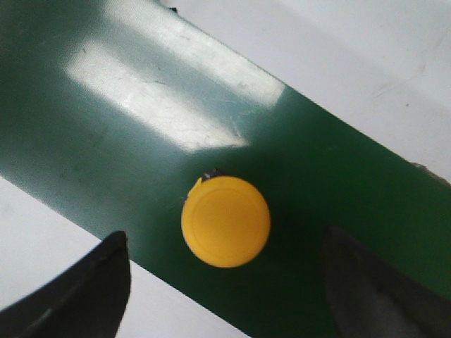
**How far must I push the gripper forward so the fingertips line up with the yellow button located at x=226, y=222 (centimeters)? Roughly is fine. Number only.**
3

